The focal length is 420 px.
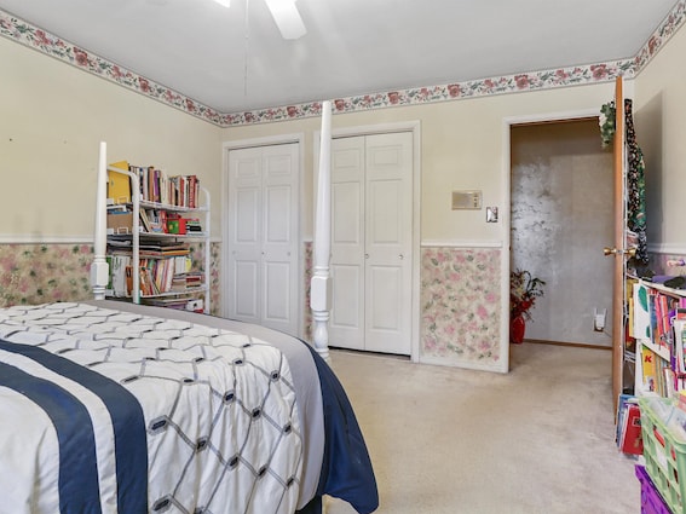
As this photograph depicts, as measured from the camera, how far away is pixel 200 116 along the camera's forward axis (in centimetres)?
397

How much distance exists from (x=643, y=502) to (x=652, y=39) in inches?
107

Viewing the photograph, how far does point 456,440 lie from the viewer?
2.13 metres

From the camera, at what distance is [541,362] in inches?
144

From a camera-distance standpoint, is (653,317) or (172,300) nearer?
(653,317)

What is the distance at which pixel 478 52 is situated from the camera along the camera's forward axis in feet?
9.58

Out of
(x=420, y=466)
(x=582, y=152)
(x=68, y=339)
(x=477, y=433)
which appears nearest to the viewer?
(x=68, y=339)

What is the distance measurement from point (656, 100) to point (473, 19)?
126 centimetres

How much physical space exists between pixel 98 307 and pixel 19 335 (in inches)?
22.3

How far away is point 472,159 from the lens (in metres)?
3.42

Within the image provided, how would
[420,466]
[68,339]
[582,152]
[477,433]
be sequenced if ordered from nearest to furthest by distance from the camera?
[68,339] < [420,466] < [477,433] < [582,152]

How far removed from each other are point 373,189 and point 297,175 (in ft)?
2.58

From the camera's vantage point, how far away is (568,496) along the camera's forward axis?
5.48 feet

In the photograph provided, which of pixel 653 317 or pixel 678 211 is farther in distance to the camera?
pixel 678 211

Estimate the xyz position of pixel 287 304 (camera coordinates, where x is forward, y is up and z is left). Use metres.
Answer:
(4.07, -0.46, 0.54)

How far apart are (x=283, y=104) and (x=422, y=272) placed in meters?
2.04

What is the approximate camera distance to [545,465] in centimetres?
191

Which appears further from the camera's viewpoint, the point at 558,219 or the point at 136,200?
the point at 558,219

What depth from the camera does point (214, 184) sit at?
13.7ft

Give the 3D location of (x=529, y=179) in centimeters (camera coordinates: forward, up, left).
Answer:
(447, 82, -197)

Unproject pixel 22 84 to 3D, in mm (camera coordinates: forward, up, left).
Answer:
(2525, 1047, 1942)

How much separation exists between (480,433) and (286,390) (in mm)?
1498

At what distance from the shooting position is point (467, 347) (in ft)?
11.3
